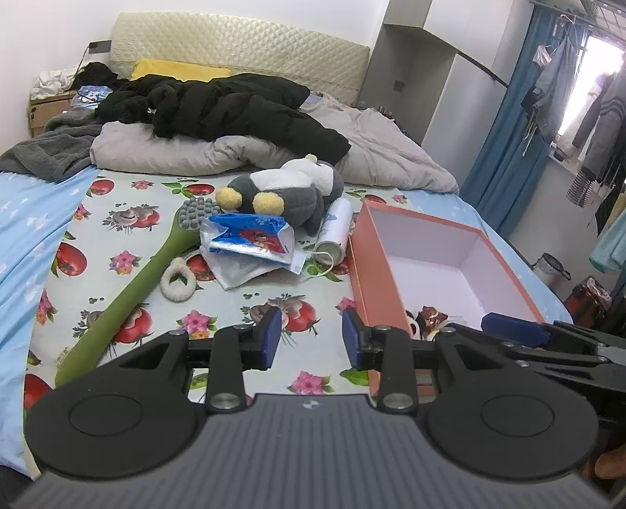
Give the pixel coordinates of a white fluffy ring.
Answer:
(178, 278)

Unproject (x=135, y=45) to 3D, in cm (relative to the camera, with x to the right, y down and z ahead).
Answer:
(-113.6, -129.2, 128.5)

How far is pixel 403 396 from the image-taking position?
6.0 centimetres

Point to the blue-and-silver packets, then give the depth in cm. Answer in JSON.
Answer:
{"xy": [250, 239], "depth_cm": 47.9}

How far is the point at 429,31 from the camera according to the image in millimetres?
1382

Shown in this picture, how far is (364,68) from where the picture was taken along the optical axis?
1889 millimetres

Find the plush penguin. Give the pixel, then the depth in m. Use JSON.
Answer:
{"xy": [290, 192], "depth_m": 0.535}

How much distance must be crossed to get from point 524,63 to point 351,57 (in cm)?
154.3

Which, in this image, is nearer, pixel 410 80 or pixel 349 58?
pixel 349 58

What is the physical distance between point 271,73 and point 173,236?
1.711 m

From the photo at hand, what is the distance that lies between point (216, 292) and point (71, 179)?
0.542 meters

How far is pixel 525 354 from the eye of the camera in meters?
0.109

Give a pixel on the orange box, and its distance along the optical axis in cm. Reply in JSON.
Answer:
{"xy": [366, 255], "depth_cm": 49.4}

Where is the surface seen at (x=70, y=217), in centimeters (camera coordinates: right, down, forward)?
(-49.1, -5.9, 44.2)

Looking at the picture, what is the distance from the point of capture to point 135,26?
1.203 meters

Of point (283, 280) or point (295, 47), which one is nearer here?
point (283, 280)

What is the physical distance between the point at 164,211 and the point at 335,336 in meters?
0.422

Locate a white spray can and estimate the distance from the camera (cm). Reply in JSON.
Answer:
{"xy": [337, 231], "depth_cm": 56.6}

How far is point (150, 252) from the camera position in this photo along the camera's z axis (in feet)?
1.519

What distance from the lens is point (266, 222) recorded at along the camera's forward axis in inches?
18.32

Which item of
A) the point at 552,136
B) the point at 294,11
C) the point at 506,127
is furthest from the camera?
the point at 506,127

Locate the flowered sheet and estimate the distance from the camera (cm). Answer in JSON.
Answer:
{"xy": [164, 219], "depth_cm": 53.9}

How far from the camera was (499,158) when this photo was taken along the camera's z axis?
2.100m
